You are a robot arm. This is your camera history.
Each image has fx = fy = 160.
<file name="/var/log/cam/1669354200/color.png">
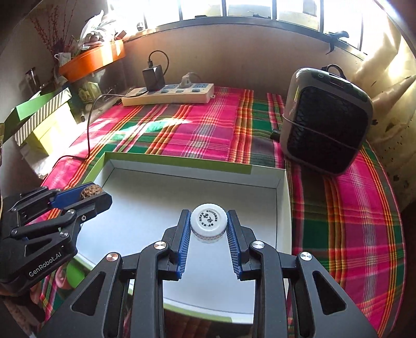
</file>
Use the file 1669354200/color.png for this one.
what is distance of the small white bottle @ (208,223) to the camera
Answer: 10.8 centimeters
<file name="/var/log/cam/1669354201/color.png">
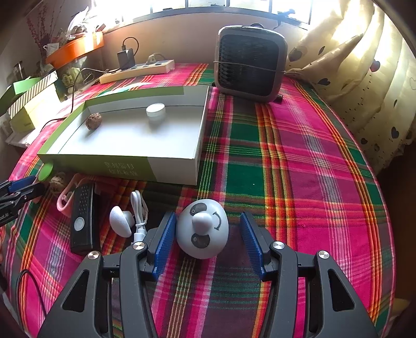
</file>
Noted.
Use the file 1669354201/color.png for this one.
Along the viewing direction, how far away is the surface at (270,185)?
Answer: 14.6 centimeters
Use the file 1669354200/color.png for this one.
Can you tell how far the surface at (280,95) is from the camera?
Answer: 36.5 centimeters
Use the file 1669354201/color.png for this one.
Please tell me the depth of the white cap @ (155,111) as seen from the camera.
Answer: 19.2 centimeters
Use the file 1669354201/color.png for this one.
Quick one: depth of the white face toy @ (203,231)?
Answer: 9.7 centimeters
